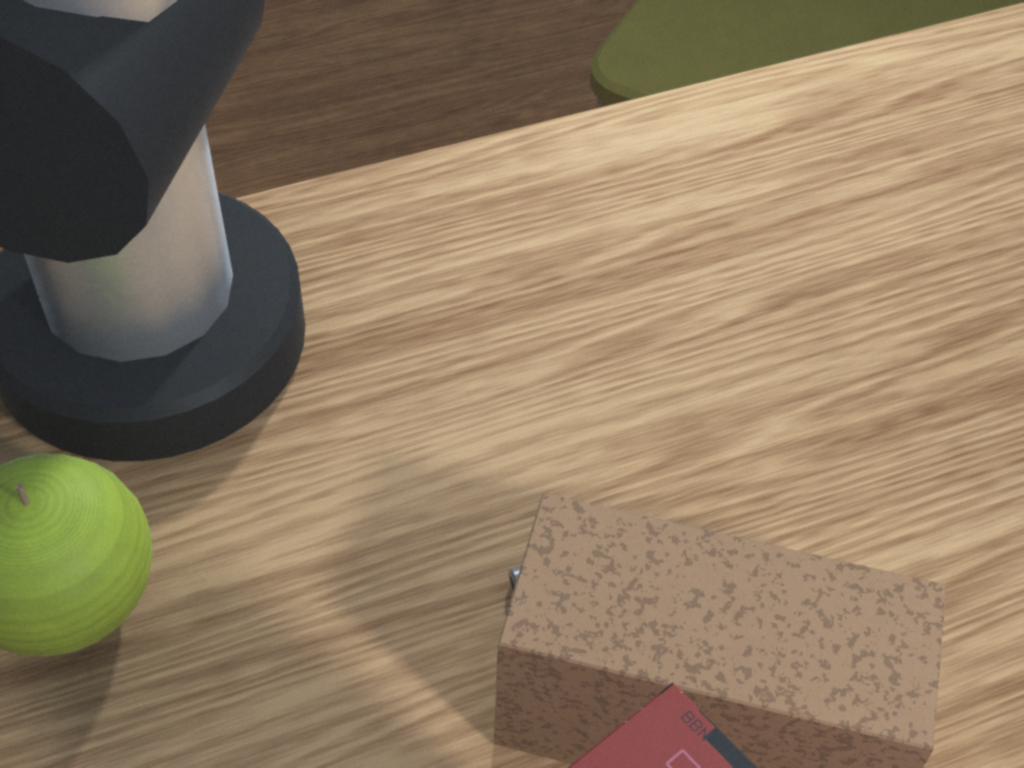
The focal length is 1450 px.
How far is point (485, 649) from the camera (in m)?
0.557
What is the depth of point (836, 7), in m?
1.408
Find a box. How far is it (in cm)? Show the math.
Location: (720, 637)
Edge pixels: (506, 616), (935, 714)
Apparent size = √((935 − 506)² + (714 − 616)²) = 440 px
Actual size ≈ 14.0 cm
Depth = focal length × actual size / apparent size = 1450 × 14.0 / 440 = 46.1 cm
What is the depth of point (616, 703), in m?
0.482
